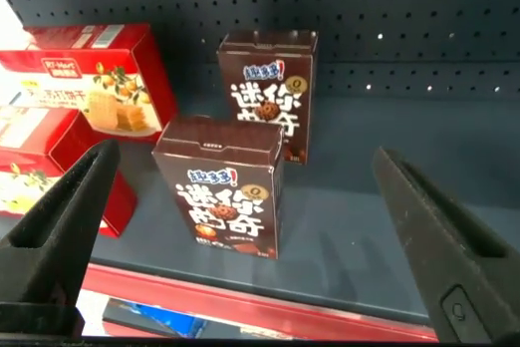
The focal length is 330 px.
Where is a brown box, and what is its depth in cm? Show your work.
Location: (225, 187)
Edge pixels: (167, 183), (277, 190)
Apparent size = sqrt((277 - 167)^2 + (190 - 183)^2) = 110 px
True size: about 8.7 cm
Distance = focal length * true size / apparent size = 330 * 8.7 / 110 = 26.1 cm
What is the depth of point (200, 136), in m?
0.237
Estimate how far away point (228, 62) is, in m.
0.316
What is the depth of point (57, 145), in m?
0.269
